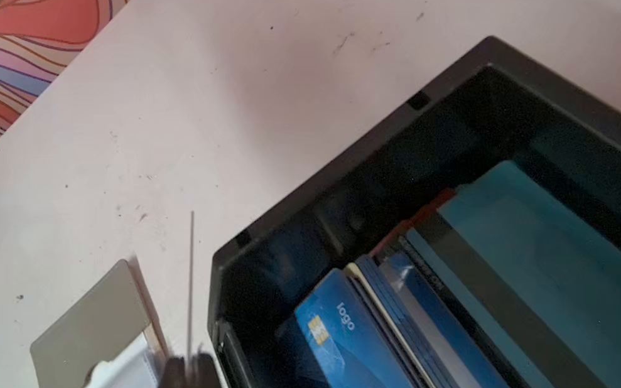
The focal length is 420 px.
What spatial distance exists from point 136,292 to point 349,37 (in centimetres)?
23.3

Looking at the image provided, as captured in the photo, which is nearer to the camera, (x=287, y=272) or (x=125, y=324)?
(x=287, y=272)

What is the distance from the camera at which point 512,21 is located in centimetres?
27.2

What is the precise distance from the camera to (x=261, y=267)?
0.200m

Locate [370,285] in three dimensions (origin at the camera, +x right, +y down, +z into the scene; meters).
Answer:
(0.024, 0.039, 0.222)

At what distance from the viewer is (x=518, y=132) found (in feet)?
0.656

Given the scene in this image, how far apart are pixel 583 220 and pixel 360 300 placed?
0.091 m

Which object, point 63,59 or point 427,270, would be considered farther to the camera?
point 63,59

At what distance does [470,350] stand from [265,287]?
3.32 inches

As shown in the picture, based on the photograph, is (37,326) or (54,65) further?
(54,65)

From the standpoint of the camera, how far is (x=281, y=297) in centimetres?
22.8

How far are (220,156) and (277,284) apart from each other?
13.5 centimetres

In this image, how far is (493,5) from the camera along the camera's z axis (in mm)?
279

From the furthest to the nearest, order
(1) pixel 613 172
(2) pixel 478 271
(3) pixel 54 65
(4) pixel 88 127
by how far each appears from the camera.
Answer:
(3) pixel 54 65 → (4) pixel 88 127 → (2) pixel 478 271 → (1) pixel 613 172

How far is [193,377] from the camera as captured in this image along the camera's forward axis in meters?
0.085

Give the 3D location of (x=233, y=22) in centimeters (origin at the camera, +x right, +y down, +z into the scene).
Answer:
(-7.1, -15.1, 37.8)

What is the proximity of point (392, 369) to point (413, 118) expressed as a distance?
0.099 m

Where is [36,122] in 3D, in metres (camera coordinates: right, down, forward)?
(-0.356, -0.085, 0.477)

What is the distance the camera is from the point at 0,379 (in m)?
0.327

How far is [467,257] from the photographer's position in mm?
210

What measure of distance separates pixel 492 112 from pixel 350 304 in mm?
100

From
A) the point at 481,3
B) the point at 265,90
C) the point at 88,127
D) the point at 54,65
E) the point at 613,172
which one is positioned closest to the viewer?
the point at 613,172

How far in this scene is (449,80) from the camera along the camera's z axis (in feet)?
0.588
